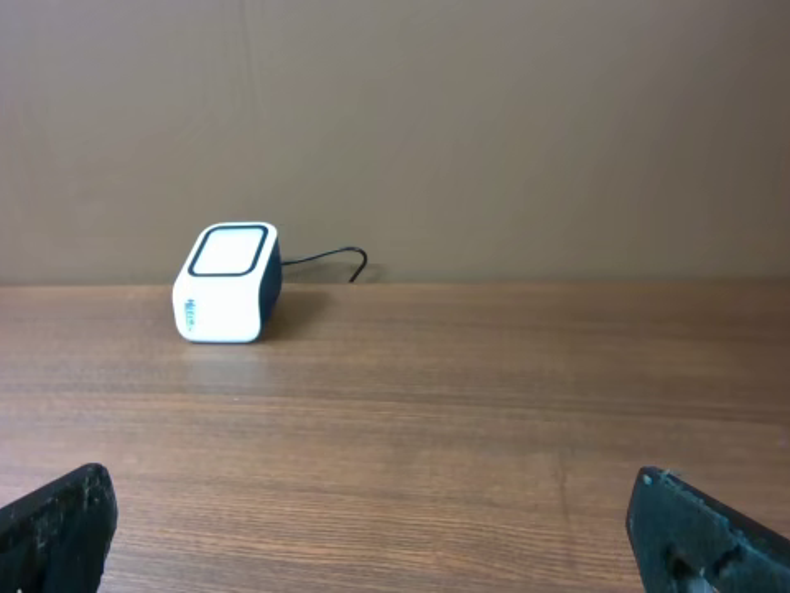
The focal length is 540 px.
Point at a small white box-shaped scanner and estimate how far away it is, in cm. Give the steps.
Pixel: (229, 282)
Opposite edges: (175, 282), (280, 282)
Span in pixels = 280 - 175 = 105 px
True span ≈ 10.3 cm
Depth = focal length · true span / span in pixels = 540 · 10.3 / 105 = 53.0 cm
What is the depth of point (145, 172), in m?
0.64
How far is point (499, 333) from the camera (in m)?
0.51
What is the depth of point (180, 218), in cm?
65.4
